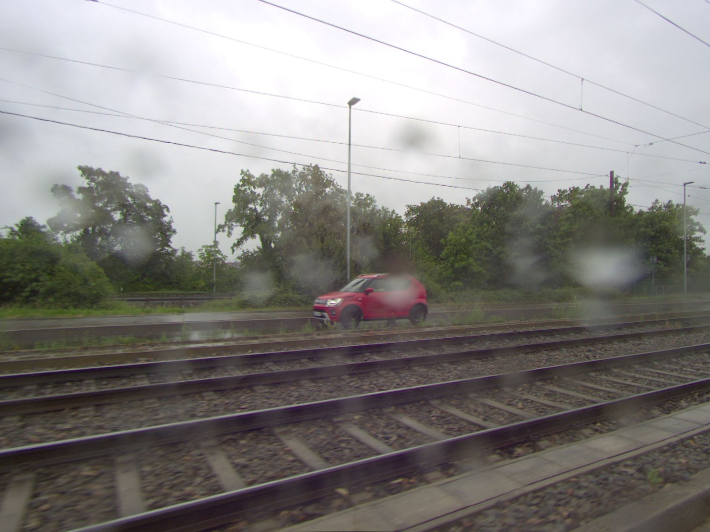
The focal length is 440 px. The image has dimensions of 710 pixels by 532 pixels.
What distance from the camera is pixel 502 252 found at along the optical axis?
24.1 m

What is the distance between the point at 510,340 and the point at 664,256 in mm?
37810

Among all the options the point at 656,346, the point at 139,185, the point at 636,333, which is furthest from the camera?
the point at 139,185

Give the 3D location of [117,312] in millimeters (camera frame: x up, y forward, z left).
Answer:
(-1435, 13928, 7585)

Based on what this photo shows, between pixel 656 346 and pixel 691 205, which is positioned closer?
pixel 656 346

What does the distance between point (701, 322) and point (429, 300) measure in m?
8.00

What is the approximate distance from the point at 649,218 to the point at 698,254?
7.63 m

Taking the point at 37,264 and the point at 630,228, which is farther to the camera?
the point at 630,228

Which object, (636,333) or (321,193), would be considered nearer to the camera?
(636,333)

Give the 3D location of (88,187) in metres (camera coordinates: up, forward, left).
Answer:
(5.53, 31.86, 19.43)

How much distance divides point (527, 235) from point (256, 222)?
1054 inches

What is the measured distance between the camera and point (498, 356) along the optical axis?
793cm

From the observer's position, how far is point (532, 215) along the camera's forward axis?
24001 millimetres

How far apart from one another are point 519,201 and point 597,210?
18771mm

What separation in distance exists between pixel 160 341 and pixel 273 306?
8273mm

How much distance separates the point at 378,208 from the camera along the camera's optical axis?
52.3 meters

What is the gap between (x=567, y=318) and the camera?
1401cm

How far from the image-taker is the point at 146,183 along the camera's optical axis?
35.3 m

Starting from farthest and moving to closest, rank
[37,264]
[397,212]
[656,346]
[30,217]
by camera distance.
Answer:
[397,212]
[30,217]
[37,264]
[656,346]

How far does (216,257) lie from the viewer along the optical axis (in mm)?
41010

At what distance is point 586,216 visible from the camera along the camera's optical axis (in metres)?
38.8

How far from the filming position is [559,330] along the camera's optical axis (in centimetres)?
1187

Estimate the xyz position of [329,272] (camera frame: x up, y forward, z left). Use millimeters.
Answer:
(-281, 18239, 1091)
